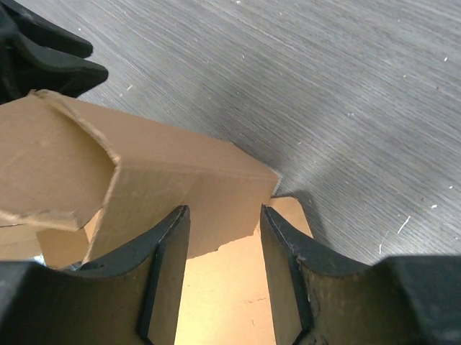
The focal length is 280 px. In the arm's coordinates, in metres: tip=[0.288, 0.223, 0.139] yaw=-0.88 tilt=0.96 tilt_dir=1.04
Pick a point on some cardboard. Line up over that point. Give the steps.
Cardboard: at (142, 169)
Spot straight below the gripper: (284, 195)
Offset right in the picture ≈ -0.015 m
Offset up in the picture ≈ 0.021 m
Picture right, in the arm's axes = (cos(yaw), sin(yaw)) = (cos(-0.88), sin(-0.88)) = (0.637, -0.771)
Picture up, in the arm's axes = (-sin(yaw), cos(yaw)) = (0.771, 0.637)
Move = offset right × picture right + offset up × picture up = -0.015 × (0.637, -0.771) + 0.021 × (0.771, 0.637) = (0.007, 0.025) m
New position = tip + move = (0.288, 0.223) + (0.007, 0.025) = (0.295, 0.248) m
Distance to move = √(0.007² + 0.025²) = 0.026 m
Lined up to begin with (within 0.02 m)? 0.026 ≥ 0.02, so no
